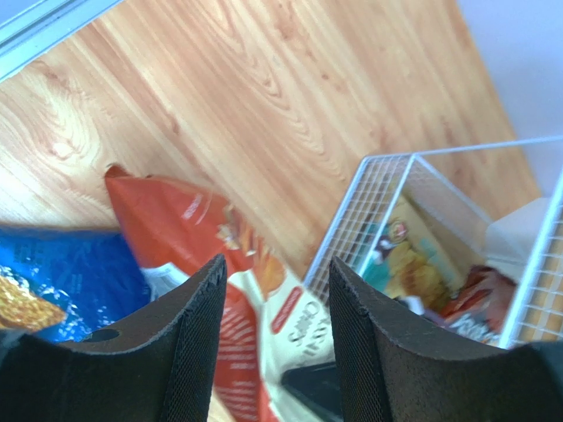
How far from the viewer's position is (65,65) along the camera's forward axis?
0.32 metres

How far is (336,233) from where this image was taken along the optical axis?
46.6 centimetres

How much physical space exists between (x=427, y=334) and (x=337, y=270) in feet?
0.18

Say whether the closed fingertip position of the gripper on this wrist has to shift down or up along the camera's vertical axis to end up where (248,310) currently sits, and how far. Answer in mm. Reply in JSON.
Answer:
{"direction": "down", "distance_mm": 51}

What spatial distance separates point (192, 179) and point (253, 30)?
173 millimetres

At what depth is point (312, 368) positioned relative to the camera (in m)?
0.29

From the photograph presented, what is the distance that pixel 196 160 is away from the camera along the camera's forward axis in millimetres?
384

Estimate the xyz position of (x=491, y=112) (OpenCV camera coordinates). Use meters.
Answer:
(0.335, -0.158, 0.607)

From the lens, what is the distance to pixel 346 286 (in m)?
0.11

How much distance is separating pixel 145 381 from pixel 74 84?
1.117 ft

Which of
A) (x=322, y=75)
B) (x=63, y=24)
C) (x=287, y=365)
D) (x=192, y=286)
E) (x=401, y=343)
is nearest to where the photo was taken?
(x=401, y=343)

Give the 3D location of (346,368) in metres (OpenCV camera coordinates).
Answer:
(0.019, 0.045, 0.109)

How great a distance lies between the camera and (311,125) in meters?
0.45

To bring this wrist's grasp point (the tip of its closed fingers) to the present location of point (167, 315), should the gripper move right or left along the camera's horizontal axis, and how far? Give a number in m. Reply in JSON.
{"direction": "left", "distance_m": 0.024}

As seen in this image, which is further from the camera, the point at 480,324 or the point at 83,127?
the point at 480,324

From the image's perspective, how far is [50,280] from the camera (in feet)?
0.95

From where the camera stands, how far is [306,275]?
455mm

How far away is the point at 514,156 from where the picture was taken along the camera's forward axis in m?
0.65

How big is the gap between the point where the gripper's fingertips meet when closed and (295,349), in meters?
0.16

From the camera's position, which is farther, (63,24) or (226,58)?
(226,58)

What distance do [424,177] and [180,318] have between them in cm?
51.0

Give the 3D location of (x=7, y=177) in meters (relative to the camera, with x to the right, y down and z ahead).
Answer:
(-0.225, -0.027, 0.309)

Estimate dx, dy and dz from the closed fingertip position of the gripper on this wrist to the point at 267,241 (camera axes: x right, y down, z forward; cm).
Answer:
(-1.5, 1.4, 27.9)

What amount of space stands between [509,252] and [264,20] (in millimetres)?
488

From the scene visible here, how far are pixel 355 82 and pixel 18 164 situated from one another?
0.37 meters

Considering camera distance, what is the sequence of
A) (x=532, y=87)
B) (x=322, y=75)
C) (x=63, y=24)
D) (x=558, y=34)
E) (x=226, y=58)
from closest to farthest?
(x=63, y=24)
(x=226, y=58)
(x=322, y=75)
(x=558, y=34)
(x=532, y=87)

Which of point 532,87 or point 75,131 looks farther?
point 532,87
